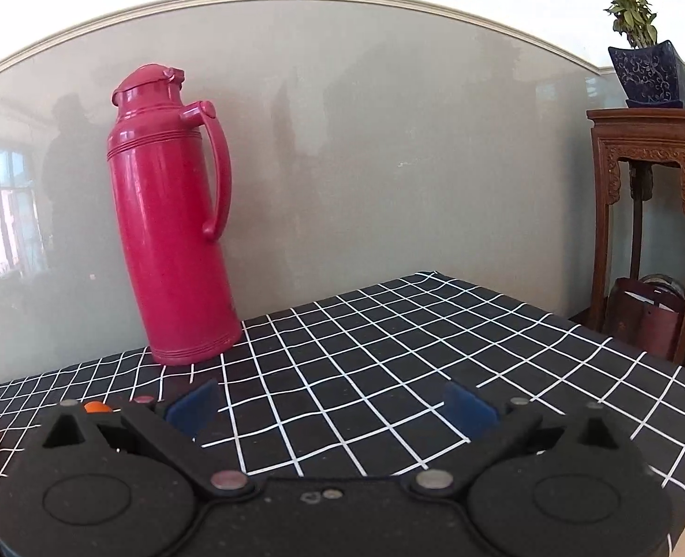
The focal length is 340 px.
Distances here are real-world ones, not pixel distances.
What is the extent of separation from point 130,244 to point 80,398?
0.666 ft

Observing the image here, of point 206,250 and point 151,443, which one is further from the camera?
point 206,250

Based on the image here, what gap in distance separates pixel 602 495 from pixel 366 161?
1.854ft

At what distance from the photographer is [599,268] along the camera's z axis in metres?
0.682

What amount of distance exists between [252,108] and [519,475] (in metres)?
0.542

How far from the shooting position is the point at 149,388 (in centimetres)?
33.5

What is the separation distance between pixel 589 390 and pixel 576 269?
77.8cm

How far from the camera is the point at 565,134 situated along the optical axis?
0.737 meters

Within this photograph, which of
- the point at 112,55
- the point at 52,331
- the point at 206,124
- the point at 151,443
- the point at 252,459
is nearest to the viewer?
the point at 151,443

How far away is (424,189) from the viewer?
604 millimetres

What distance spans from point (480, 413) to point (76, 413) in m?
0.115

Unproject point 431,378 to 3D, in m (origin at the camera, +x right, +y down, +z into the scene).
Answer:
(0.081, 0.090, 0.302)

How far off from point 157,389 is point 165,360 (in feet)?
0.193

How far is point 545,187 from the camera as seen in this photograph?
28.72 inches

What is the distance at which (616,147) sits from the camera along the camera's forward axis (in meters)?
0.557

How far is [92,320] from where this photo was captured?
0.437m

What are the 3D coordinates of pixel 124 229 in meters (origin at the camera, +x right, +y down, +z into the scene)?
(-0.265, -0.064, 0.363)

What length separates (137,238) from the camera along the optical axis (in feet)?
1.180

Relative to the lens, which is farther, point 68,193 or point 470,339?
point 68,193

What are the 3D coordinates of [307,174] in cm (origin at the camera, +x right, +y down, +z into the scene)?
(-5.3, -16.3, 52.5)

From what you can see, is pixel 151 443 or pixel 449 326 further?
pixel 449 326

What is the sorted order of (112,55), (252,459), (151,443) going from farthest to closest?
(112,55), (252,459), (151,443)

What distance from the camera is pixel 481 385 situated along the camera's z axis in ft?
0.902
